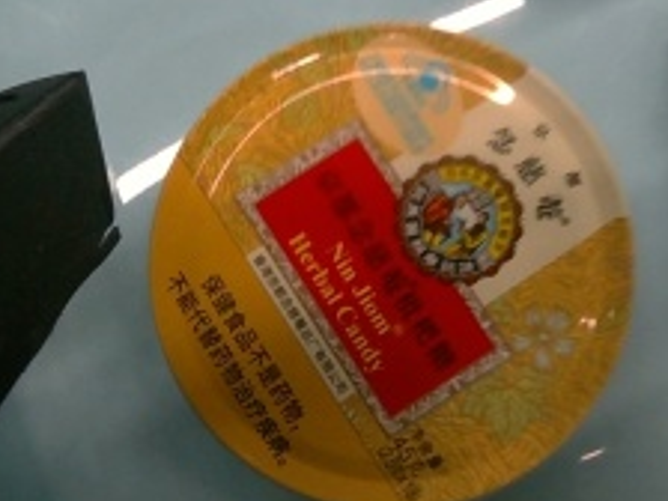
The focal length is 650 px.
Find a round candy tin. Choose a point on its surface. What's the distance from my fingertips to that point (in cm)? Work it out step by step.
Where the fingertips would meet: at (410, 129), depth: about 10.8 cm
Round candy tin: at (392, 257), depth: about 9.2 cm
Ahead = object depth - fingertip depth = 9.2 - 10.8 = -1.6 cm
Right of the fingertips: about -0.3 cm
Down from the fingertips: about 1.9 cm
Distance = sqrt(ahead^2 + right^2 + down^2) = sqrt((-1.6)^2 + (-0.3)^2 + 1.9^2) = 2.5 cm
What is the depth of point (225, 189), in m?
0.09
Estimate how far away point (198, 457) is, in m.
0.11
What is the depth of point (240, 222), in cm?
9.2
